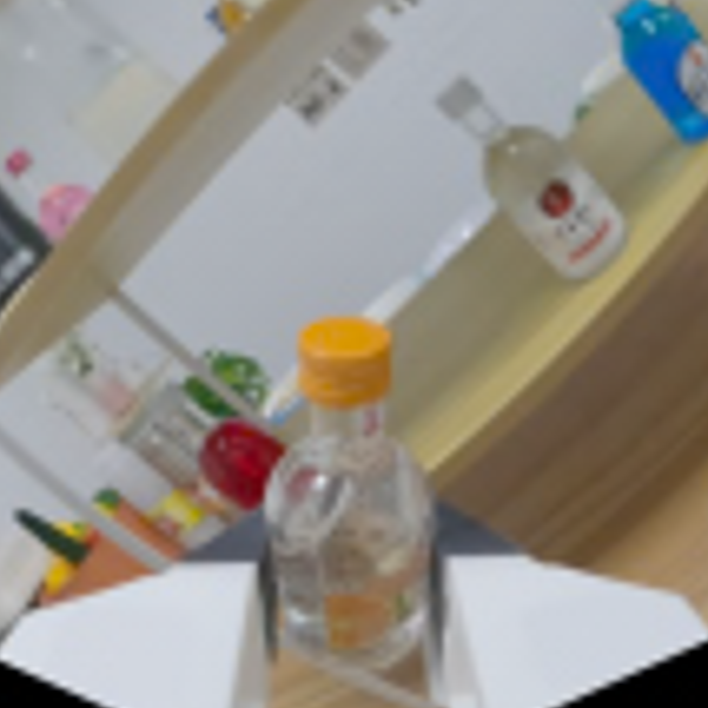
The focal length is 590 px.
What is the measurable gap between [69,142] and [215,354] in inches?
44.34

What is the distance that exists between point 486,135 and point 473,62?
6.193ft

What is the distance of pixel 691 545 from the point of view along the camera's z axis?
267 millimetres

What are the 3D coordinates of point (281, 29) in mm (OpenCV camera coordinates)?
(-25, -110, 174)

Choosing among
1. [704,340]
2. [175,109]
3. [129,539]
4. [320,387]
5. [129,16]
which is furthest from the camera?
[129,16]

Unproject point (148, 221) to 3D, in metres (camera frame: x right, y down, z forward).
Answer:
(-0.107, -0.066, 0.281)

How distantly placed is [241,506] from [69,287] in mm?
126

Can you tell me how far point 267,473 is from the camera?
26.0cm

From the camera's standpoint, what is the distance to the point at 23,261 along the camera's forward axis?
220 mm

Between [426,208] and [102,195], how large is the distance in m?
1.913

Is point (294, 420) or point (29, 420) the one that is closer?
point (294, 420)

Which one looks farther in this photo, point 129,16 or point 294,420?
point 129,16

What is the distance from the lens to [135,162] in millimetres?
187

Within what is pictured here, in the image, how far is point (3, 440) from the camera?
22.8 centimetres

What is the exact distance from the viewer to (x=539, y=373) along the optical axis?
22.3 cm

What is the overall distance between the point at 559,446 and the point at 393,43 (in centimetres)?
178.2

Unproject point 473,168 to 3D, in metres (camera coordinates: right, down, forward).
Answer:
(0.433, -0.649, 1.963)

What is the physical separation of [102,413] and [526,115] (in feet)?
5.580

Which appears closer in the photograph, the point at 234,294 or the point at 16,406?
the point at 16,406

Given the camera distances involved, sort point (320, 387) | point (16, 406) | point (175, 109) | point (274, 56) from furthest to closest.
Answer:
point (16, 406), point (274, 56), point (175, 109), point (320, 387)

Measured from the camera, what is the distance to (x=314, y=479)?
108 millimetres

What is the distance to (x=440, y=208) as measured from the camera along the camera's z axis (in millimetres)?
2015

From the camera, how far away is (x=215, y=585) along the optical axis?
9.9 cm
